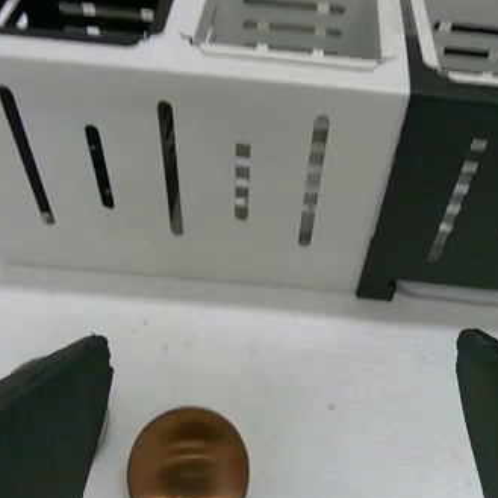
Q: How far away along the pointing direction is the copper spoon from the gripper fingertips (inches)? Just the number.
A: 0.4
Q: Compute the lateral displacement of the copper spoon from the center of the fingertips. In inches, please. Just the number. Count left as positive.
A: 1.6
